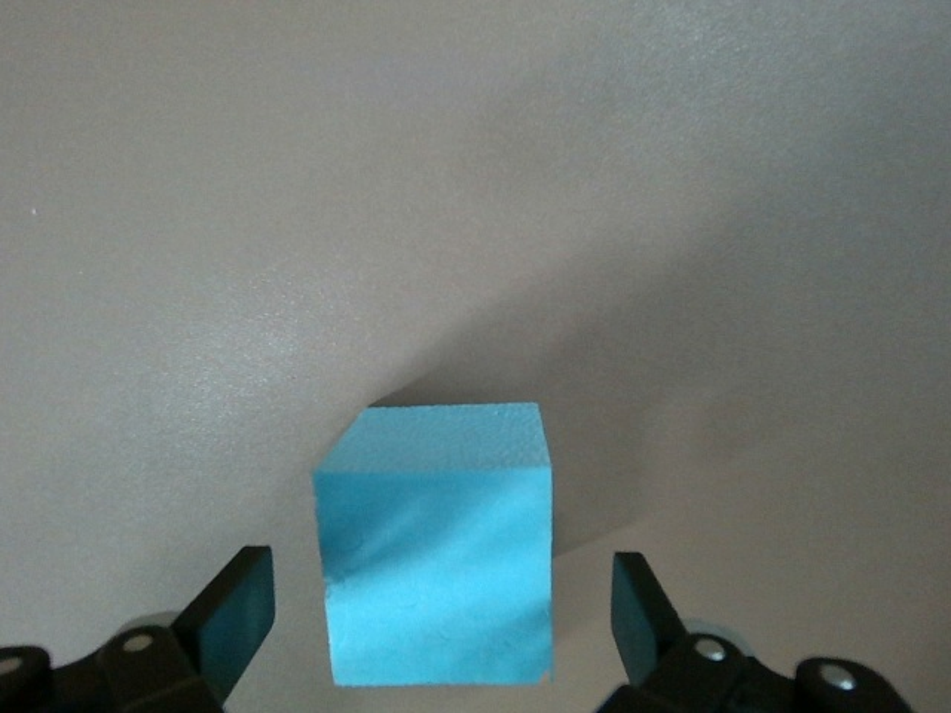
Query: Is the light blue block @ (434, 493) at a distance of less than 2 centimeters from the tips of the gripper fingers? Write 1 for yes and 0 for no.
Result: 0
